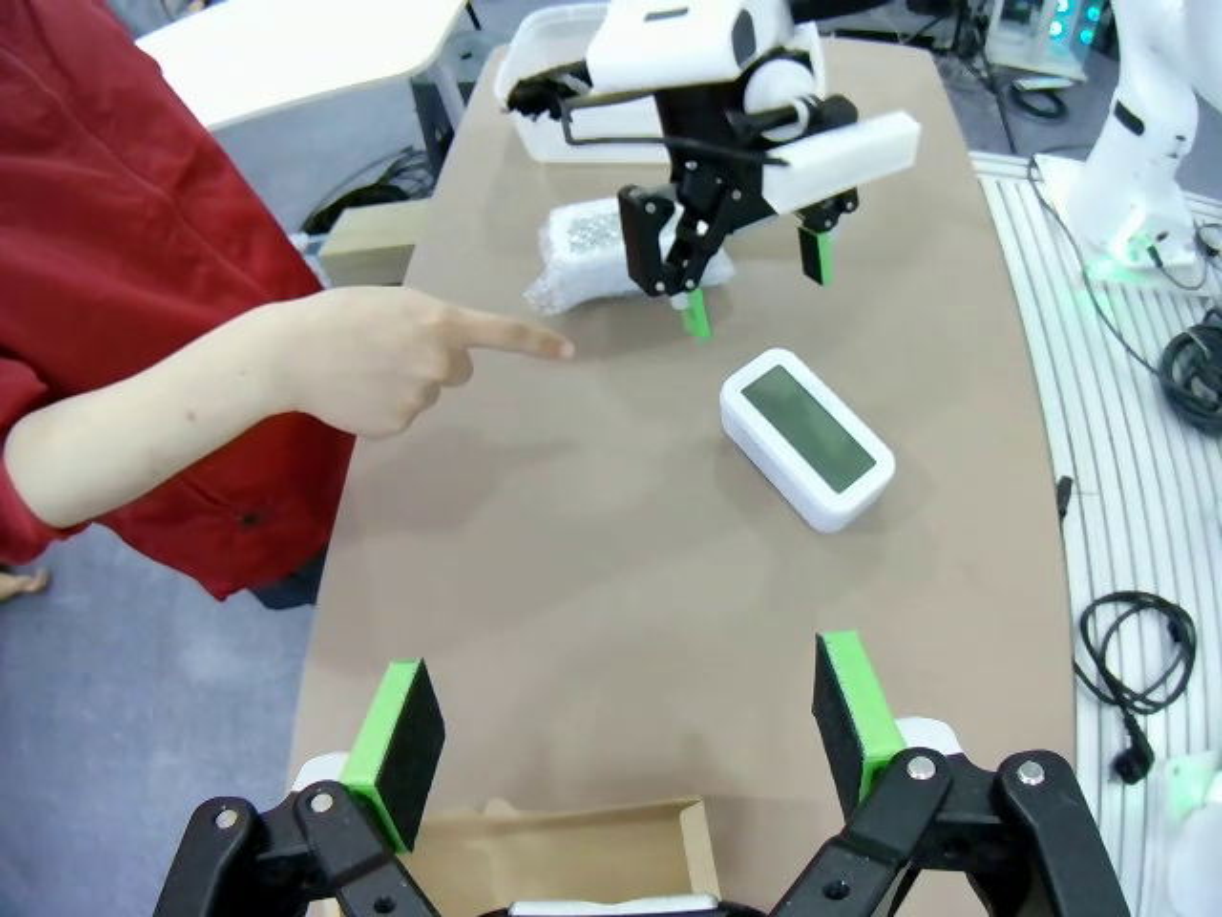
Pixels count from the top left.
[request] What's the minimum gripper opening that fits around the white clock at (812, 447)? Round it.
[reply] roughly 3 in
